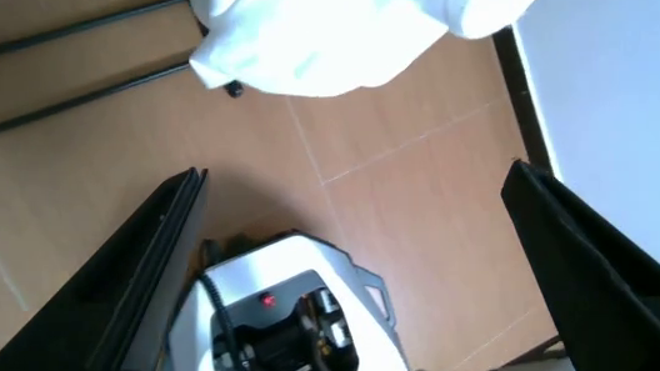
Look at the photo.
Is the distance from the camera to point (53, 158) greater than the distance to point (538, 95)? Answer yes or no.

No.

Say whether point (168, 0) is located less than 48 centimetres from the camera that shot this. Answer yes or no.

No.

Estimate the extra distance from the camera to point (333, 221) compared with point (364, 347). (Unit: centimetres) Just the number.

23.7

